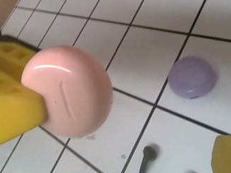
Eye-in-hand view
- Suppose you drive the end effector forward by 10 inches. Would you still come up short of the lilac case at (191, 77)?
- no
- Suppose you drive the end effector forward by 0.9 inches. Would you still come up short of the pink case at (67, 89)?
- yes
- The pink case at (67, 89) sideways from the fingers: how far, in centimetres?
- Approximately 1.3 centimetres to the left.
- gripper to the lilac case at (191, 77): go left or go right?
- The answer is right.
